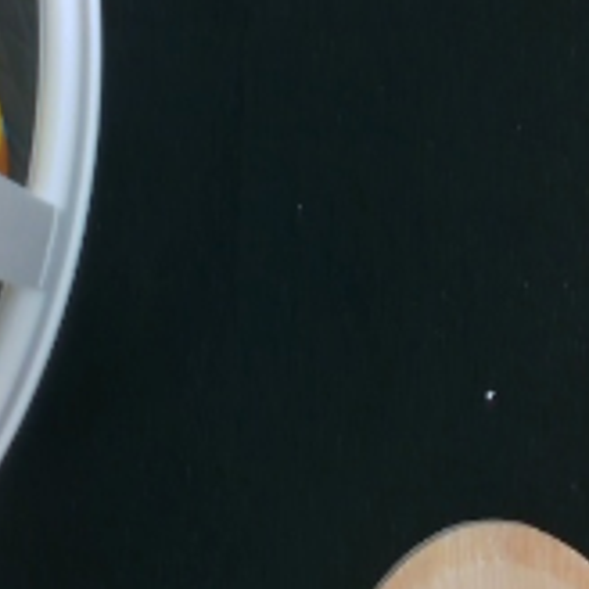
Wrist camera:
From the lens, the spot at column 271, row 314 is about 31.8 centimeters away.
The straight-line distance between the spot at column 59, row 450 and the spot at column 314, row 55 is 13.2 centimeters.
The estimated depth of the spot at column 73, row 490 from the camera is 31.5 centimeters.
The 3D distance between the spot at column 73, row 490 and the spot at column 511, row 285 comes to 16.5 centimeters.
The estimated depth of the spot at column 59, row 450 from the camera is 31.5 centimeters.
